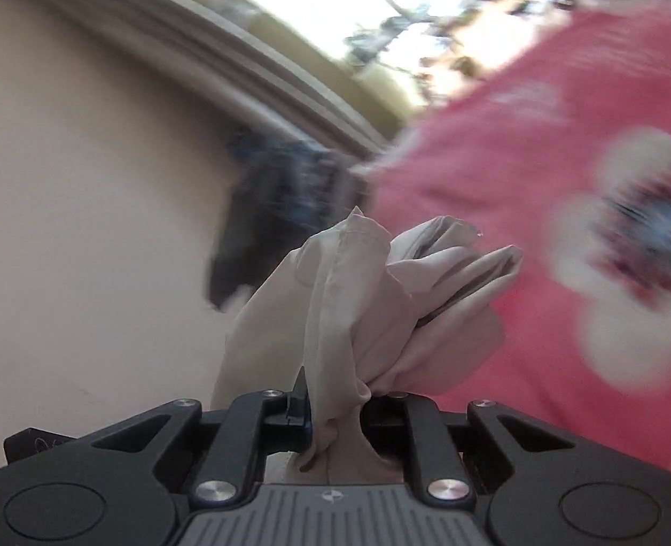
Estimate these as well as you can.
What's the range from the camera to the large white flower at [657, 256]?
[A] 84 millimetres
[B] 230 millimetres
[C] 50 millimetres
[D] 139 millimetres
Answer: [B] 230 millimetres
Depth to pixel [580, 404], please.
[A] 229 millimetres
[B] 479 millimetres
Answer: [A] 229 millimetres
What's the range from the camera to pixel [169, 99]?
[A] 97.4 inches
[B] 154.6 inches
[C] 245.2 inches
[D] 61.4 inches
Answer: [D] 61.4 inches
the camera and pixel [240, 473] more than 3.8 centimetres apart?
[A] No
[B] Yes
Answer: [B] Yes
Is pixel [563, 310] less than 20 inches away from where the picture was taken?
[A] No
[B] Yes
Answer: [B] Yes
